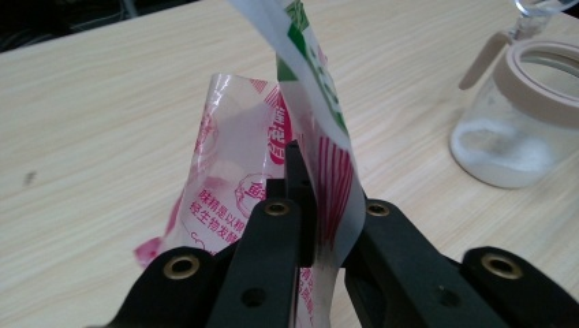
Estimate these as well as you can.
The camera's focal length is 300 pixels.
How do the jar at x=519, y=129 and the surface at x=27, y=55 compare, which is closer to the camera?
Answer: The closer one is the jar at x=519, y=129.
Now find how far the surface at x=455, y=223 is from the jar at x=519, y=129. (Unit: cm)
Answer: About 8.2cm, straight-line.
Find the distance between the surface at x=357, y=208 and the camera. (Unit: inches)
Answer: It's 2.8in away.
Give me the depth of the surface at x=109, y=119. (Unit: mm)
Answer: It's 292mm away.
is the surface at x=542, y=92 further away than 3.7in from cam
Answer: yes
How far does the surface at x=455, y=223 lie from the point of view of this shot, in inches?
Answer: I'd say 9.1in.
